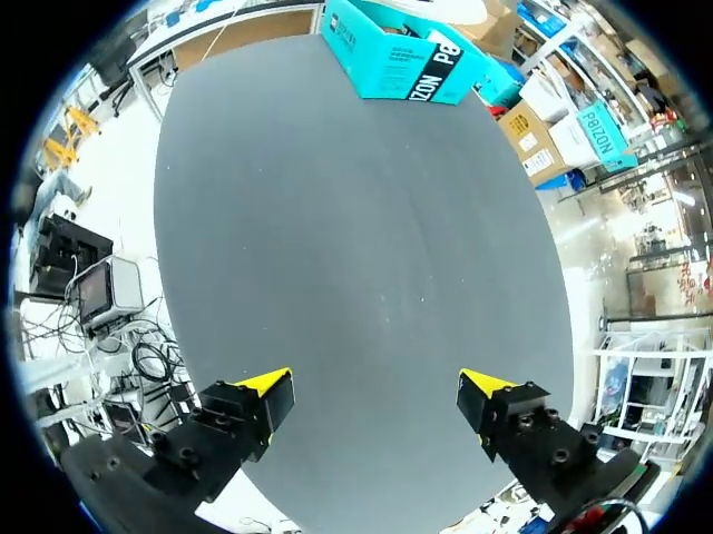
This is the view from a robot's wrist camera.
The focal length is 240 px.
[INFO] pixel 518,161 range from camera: 40.8 centimetres.
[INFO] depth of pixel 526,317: 35.2 centimetres.
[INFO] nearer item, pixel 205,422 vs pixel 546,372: Pixel 205,422.
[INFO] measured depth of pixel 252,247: 24.6 centimetres.
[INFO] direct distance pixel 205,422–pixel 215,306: 20.8 centimetres.
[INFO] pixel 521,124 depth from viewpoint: 99.8 centimetres.
